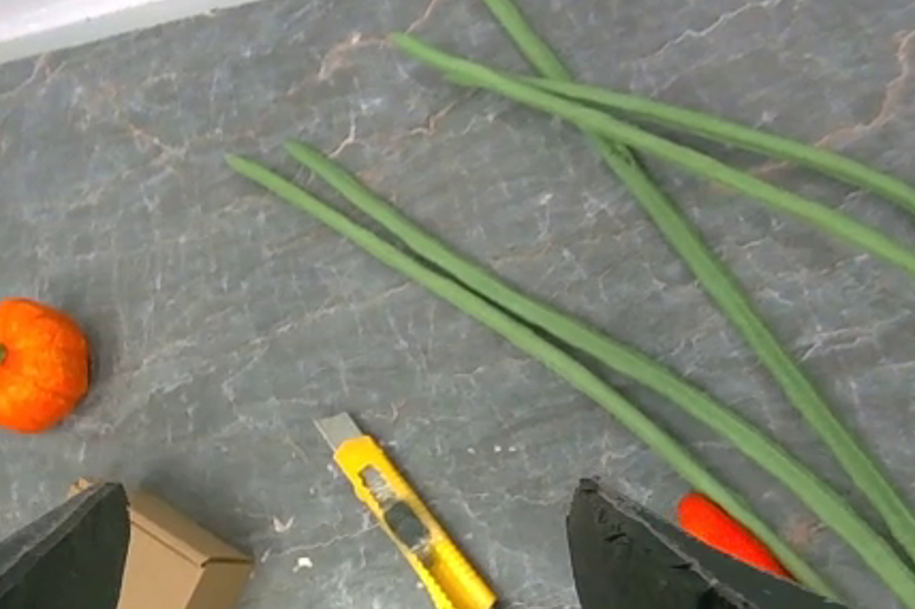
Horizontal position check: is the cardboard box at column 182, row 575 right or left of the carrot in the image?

left

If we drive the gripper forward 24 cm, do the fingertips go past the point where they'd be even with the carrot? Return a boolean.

true

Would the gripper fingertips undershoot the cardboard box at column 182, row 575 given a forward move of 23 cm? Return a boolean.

false

